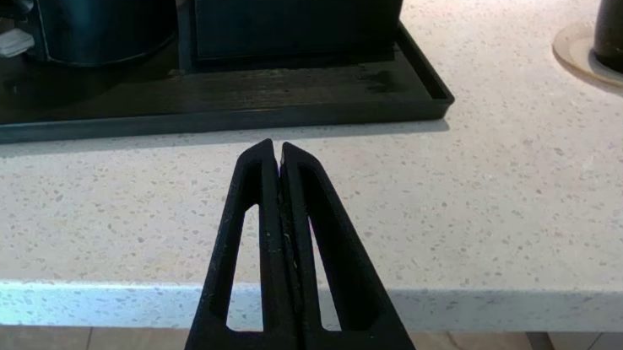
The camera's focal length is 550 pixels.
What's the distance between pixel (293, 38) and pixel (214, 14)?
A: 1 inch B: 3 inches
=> B: 3 inches
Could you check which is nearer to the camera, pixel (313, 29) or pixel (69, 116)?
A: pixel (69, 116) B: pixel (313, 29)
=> A: pixel (69, 116)
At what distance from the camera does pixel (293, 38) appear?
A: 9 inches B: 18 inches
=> B: 18 inches
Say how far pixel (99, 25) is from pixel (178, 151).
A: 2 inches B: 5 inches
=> B: 5 inches
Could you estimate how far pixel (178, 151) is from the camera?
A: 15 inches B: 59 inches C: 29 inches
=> A: 15 inches
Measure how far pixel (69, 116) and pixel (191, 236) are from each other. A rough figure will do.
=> 6 inches
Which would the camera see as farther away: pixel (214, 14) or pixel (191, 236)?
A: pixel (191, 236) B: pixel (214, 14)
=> B: pixel (214, 14)
